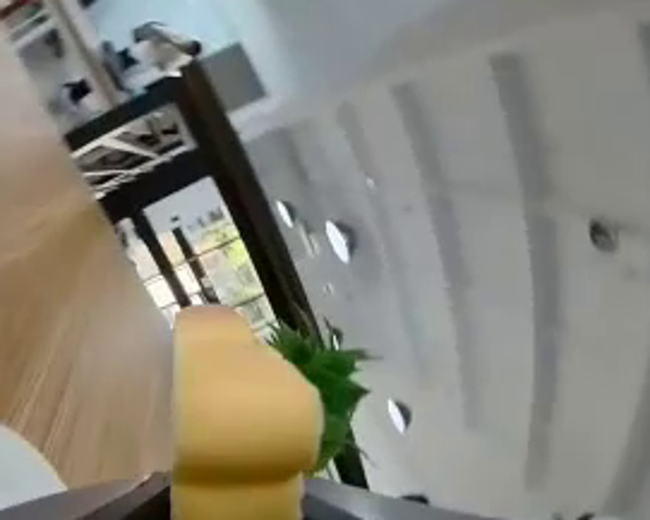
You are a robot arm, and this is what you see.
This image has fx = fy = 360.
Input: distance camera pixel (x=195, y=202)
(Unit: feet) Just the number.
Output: 24.4
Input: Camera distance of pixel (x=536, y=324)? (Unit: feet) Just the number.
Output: 13.7
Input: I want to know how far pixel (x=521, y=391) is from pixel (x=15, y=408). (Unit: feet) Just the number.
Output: 18.8
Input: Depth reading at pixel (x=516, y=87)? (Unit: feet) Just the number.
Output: 10.3
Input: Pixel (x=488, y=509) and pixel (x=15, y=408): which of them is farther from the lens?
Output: pixel (x=488, y=509)
